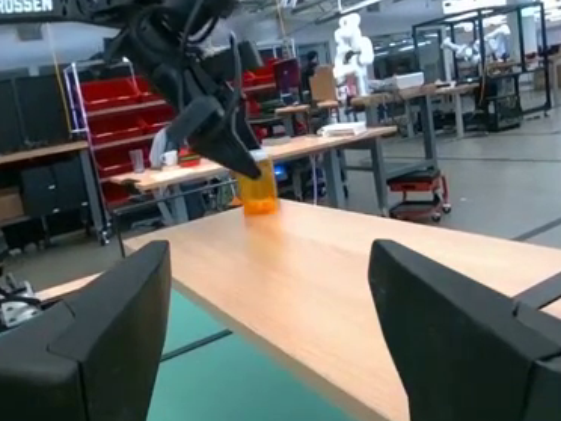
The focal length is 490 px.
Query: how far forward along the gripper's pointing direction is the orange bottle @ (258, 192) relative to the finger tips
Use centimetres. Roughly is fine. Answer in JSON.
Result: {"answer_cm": 40}
